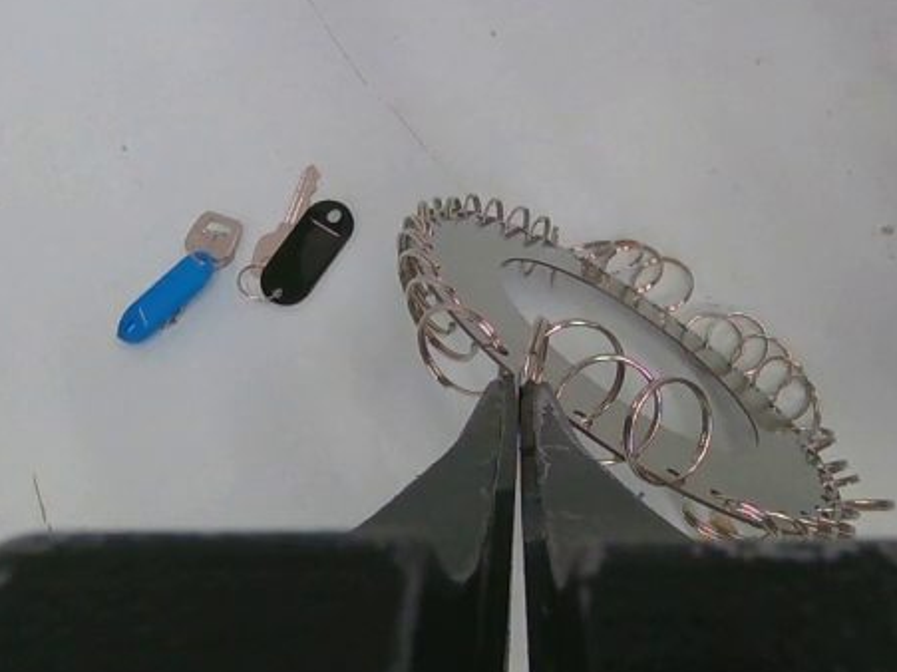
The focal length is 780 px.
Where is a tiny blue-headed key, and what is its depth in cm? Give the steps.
Pixel: (213, 239)
Endpoints: (132, 343), (231, 218)
Span in the image = sqrt((231 - 132)**2 + (343 - 218)**2) = 159 px
Real span ~ 6.4 cm
Depth = focal length * real span / span in the image = 780 * 6.4 / 159 = 31.4 cm
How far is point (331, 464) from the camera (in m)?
0.286
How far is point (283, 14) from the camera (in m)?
0.366
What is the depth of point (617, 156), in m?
0.312
